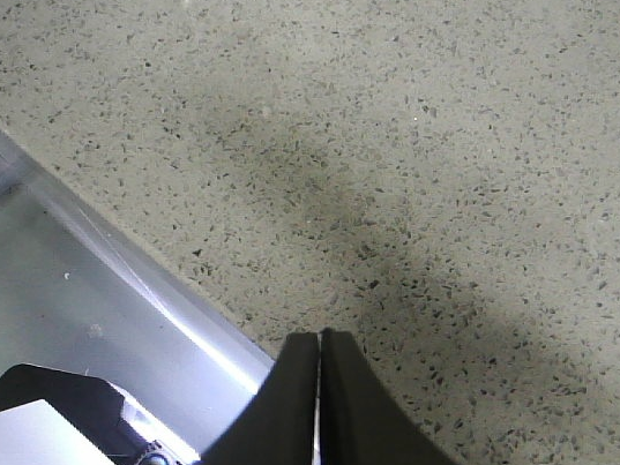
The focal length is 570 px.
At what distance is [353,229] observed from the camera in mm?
213

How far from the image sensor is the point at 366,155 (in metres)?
0.23

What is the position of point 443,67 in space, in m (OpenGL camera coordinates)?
(0.058, 0.071, -0.246)

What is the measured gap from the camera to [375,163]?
226mm

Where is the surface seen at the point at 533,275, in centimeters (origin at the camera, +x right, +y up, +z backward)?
(8.1, -1.5, -20.6)

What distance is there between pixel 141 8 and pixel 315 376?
8.62 inches

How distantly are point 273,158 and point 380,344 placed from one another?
8.4 cm

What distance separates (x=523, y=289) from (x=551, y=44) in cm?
11.7

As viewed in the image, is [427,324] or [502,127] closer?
[427,324]

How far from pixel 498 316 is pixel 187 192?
0.406 ft

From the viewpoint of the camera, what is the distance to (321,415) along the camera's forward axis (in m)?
0.10

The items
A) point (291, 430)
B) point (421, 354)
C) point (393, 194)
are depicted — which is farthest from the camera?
point (393, 194)

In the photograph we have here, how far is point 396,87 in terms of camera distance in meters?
0.24

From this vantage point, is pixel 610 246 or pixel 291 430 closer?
pixel 291 430

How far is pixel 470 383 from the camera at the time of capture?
190 mm

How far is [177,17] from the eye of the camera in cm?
25.6

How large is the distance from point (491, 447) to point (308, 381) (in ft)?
0.39

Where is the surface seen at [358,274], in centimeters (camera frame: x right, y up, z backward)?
(1.8, -1.5, -20.6)

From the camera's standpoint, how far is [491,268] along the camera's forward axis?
0.21 meters

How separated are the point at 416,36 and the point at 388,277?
11.5 centimetres

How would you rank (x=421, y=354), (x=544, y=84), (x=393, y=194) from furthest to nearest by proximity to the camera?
(x=544, y=84) → (x=393, y=194) → (x=421, y=354)

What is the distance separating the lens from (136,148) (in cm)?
22.8
